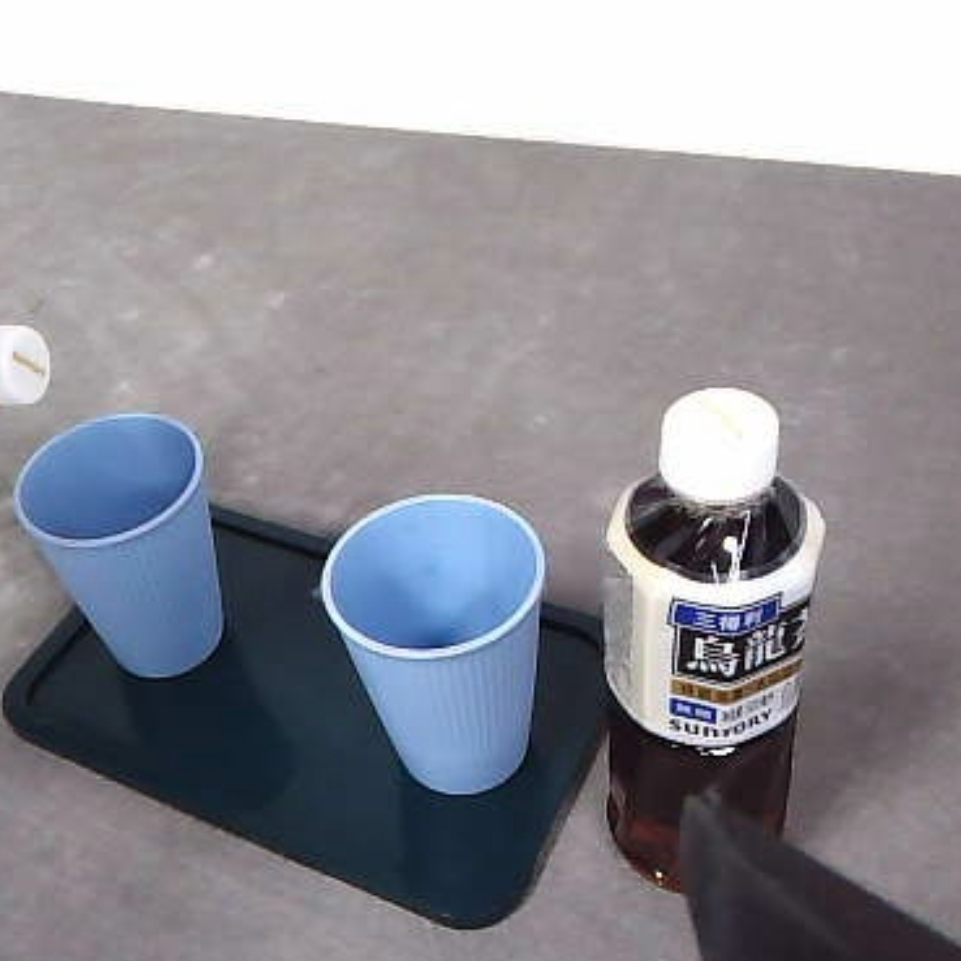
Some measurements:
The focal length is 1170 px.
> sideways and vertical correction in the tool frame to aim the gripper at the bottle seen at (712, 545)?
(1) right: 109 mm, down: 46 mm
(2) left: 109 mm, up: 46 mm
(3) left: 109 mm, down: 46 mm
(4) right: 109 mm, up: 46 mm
(1) right: 109 mm, down: 46 mm
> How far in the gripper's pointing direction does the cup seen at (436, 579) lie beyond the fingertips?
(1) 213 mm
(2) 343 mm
(2) 343 mm
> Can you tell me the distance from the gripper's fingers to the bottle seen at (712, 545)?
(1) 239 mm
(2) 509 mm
(1) 239 mm
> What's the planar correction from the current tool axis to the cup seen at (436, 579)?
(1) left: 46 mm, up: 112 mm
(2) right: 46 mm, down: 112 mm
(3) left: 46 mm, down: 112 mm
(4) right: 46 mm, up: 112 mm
(2) right: 46 mm, down: 112 mm
